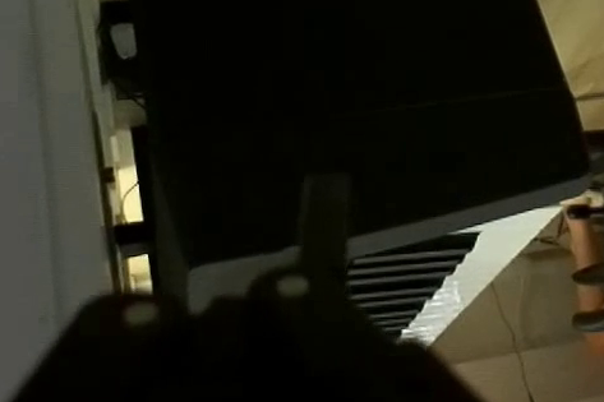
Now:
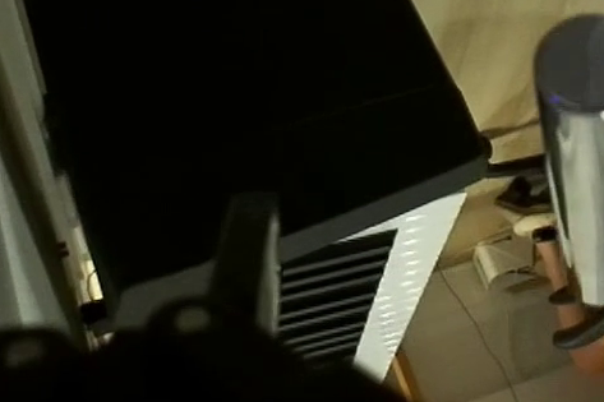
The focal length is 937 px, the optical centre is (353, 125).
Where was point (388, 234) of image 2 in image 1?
[468, 237]
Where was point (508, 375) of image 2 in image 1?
[517, 341]
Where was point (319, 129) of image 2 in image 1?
[419, 120]
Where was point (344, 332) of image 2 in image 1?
[397, 316]
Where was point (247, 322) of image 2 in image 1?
on the gripper
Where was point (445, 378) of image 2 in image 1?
[452, 334]
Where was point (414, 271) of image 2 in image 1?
[482, 271]
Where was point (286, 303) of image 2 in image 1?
[351, 286]
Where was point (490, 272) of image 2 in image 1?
hidden
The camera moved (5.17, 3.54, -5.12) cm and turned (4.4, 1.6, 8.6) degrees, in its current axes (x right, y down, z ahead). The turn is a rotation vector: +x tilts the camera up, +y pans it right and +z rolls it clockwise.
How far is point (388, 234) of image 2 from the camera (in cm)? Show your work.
Match in image 1: (468, 237)
Lens distortion: small
Without the rotation = (468, 237) rotated by (-4.4, -1.6, -8.6) degrees = (464, 293)
Shift in x = 464 - 388 = 76 px
Pixels from centre = 464 - 353 = 111 px
Depth = (focal length × move right - pixels from centre × move ahead) / shift = (937 × 5.17 - 111 × (-5.12)) / 76 = (4844.29 - (-568.32)) / 76 = 5412.61 / 76 = 71.2 cm
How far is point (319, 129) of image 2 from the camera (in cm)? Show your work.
Match in image 1: (419, 120)
Lens distortion: small
Without the rotation = (419, 120) rotated by (-4.4, -1.6, -8.6) degrees = (397, 184)
Shift in x = 397 - 319 = 78 px
Pixels from centre = 397 - 353 = 44 px
Depth = (focal length × move right - pixels from centre × move ahead) / shift = (937 × 5.17 - 44 × (-5.12)) / 78 = (4844.29 - (-225.28)) / 78 = 5069.57 / 78 = 65.0 cm
